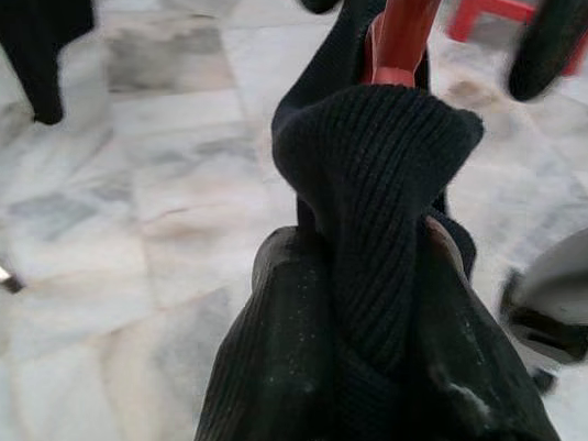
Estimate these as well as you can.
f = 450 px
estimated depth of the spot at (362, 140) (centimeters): 6.1
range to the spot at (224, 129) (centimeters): 100.6
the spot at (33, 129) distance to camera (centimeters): 104.0
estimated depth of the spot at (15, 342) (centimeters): 80.9
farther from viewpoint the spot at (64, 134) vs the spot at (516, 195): spot at (64, 134)
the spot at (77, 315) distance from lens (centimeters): 82.7
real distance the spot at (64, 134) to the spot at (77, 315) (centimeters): 43.4
